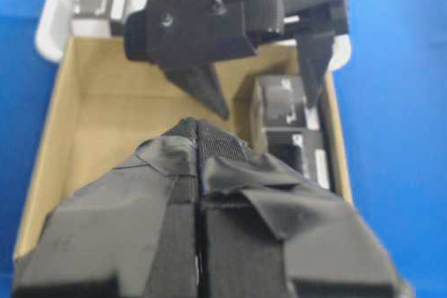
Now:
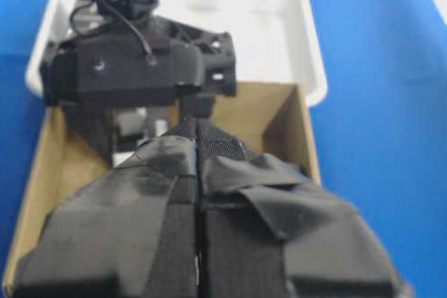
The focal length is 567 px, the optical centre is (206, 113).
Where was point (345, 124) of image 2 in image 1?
[370, 89]
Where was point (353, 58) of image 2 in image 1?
[377, 19]
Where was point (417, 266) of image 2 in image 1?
[445, 239]
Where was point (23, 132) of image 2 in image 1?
[33, 99]
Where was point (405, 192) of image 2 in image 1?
[433, 161]
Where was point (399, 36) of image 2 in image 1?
out of view
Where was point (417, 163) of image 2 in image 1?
[445, 130]
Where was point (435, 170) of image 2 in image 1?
out of view
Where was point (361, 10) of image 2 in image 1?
out of view
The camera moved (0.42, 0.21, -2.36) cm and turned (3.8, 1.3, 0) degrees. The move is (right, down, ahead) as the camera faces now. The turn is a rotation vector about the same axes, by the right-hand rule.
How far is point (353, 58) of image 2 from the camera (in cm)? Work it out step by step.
Same point in image 1: (377, 19)
Lens distortion: small
Without the rotation = (377, 19) rotated by (-3.8, -1.3, 0) degrees = (362, 58)
Disparity in x = 362 - 353 = 9 px, too small to triangulate
Estimated depth: about 62.2 cm
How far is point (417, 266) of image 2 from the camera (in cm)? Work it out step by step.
Same point in image 1: (445, 239)
Lens distortion: small
Without the rotation = (445, 239) rotated by (-3.8, -1.3, 0) degrees = (434, 278)
Disparity in x = 434 - 417 = 17 px
Pixels from centre = 434 - 206 = 228 px
Depth = (focal length * move right - pixels from centre * move ahead) / disparity = (567 * 0.42 - 228 * (-2.36)) / 17 = (238.14 - (-538.08)) / 17 = 776.22 / 17 = 45.7 cm
